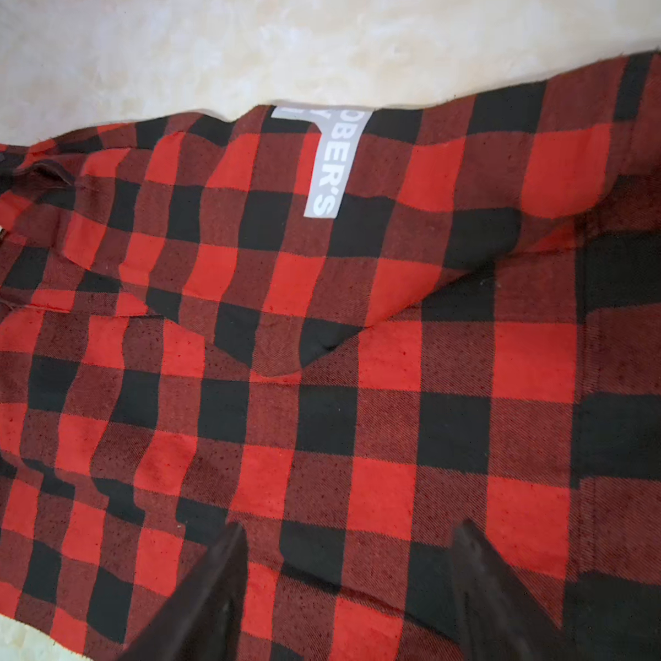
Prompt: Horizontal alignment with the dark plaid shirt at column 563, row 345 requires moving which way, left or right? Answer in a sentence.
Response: To center on the dark plaid shirt at column 563, row 345, the arm must translate right.

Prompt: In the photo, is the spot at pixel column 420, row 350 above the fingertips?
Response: Yes.

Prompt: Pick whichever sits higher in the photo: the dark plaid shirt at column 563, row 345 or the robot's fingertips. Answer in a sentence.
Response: In the photo, the dark plaid shirt at column 563, row 345 appears higher than the robot's fingertips.

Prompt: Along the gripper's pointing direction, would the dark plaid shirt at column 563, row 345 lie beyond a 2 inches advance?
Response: Yes.

